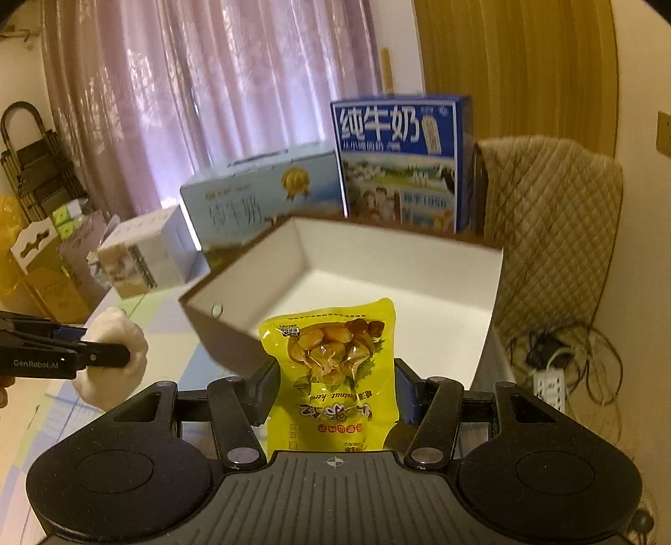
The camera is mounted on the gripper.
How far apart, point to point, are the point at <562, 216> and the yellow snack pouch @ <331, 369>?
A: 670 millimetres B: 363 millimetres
A
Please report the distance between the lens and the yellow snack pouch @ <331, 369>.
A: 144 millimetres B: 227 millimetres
A
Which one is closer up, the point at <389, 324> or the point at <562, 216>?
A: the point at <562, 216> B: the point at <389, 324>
B
